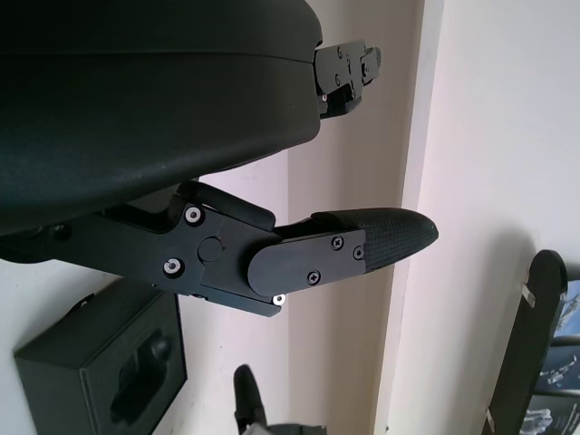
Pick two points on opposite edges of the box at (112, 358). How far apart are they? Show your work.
Actual span ≈ 9.3 cm
Endpoints: (18, 369), (183, 351)
Span in the image = sqrt((183 - 18)^2 + (369 - 351)^2) = 166 px
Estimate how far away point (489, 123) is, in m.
0.578
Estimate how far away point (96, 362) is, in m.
0.154
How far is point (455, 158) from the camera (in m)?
0.602
